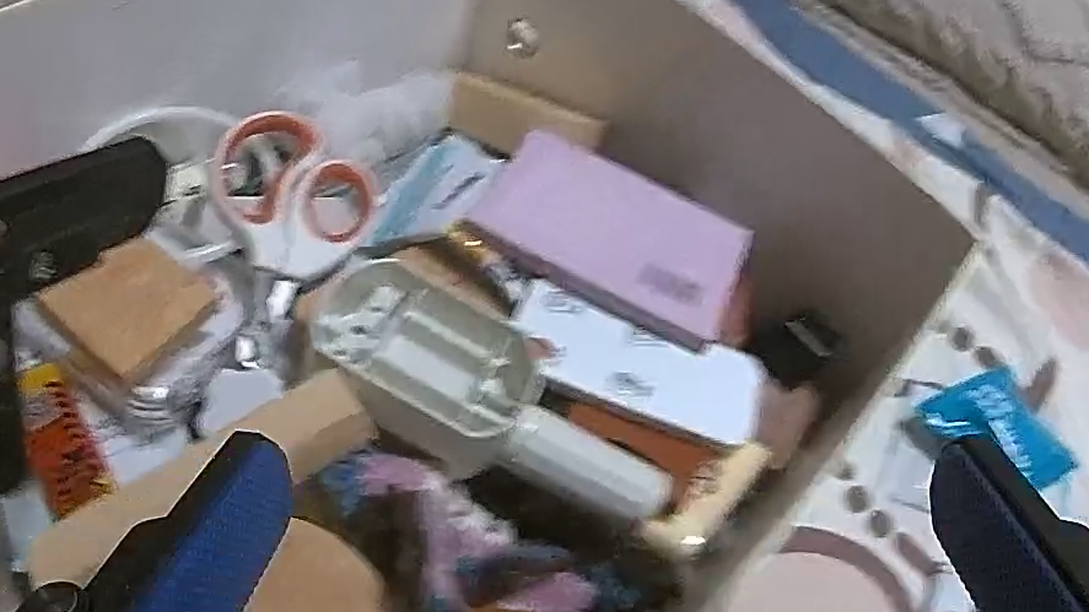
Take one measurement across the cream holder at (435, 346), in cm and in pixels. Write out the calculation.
Real span ≈ 10.8 cm
Opposite edges: (328, 300), (655, 513)
Span in pixels = √((655 - 328)² + (513 - 300)²) = 390 px
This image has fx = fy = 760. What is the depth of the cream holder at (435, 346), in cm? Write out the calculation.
Distance from the camera = focal length × real span / span in pixels = 760 × 10.8 / 390 = 21.0 cm
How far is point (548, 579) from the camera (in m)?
0.196
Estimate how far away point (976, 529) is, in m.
0.090
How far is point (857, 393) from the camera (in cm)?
27.0
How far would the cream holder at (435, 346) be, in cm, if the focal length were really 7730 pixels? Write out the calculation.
Distance from the camera = focal length × real span / span in pixels = 7730 × 10.8 / 390 = 214.1 cm
